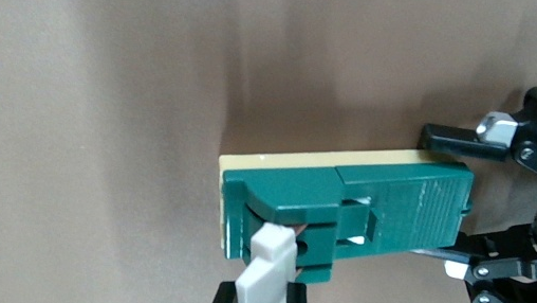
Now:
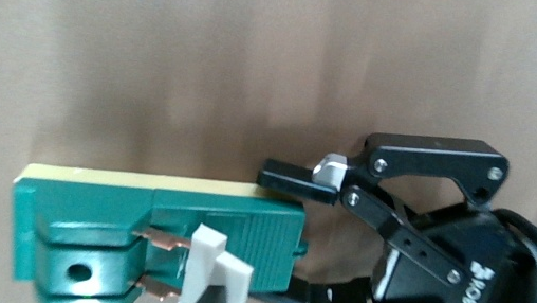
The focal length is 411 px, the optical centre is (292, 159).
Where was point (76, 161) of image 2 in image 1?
[257, 149]
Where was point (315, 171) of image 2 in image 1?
[479, 130]
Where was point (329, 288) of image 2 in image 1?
[488, 238]
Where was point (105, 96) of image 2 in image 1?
[280, 86]
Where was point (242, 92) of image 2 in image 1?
[401, 64]
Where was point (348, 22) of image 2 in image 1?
out of view
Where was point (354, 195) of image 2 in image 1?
[527, 150]
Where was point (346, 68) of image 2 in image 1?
[498, 25]
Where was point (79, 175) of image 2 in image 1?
[266, 161]
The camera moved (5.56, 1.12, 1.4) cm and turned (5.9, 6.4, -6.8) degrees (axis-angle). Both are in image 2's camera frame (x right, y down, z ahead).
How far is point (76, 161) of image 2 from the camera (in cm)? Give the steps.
Same point in image 1: (257, 149)
Lens distortion: small
With the camera's turn undone = (257, 149) rotated by (-5.9, -6.4, 6.8) degrees = (209, 185)
Shift in x = 209 - 76 = 133 px
Pixels from centre = 209 - 292 = -83 px
Depth = (focal length * move right - pixels from centre * move ahead) / shift = (411 * 5.56 - (-83) * 1.4) / 133 = (2285.16 - (-116.2)) / 133 = 2401.36 / 133 = 18.1 cm
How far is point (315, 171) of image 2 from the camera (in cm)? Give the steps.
Same point in image 1: (479, 130)
Lens distortion: small
With the camera's turn undone = (479, 130) rotated by (-5.9, -6.4, 6.8) degrees = (426, 191)
Shift in x = 426 - 315 = 111 px
Pixels from centre = 426 - 292 = 134 px
Depth = (focal length * move right - pixels from centre * move ahead) / shift = (411 * 5.56 - 134 * 1.4) / 111 = (2285.16 - 187.6) / 111 = 2097.56 / 111 = 18.9 cm
